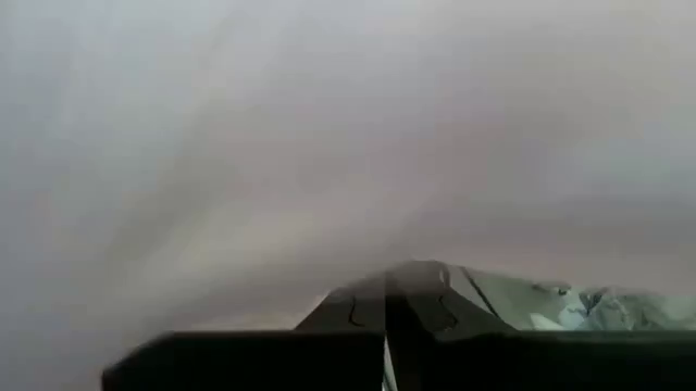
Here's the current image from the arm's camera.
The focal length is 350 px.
How far from the camera would you say pixel (185, 350) is?

0.035m

the camera and pixel (670, 340) less than 0.07m apart? (yes/no)

Yes

Distance from camera to pixel (239, 343): does it exceed 0.08m? (yes/no)

No

Pixel (670, 340) from pixel (185, 350), distance?

0.049m

If I'm looking through this camera, how far away is pixel (581, 352)?

0.036m

how far pixel (581, 352) from pixel (239, 343)

0.035m

